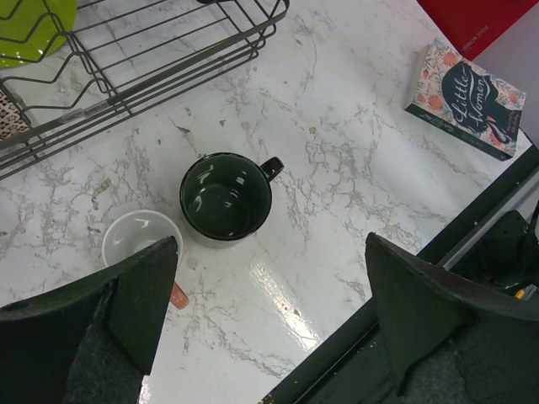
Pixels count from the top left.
If only the right half of the picture were kept, would the part of the lime-green plate at <15, 29> be cropped out? -> yes
If the robot turns its camera a little to the left, does the rack at <131, 55> move toward the middle of the view? -> yes
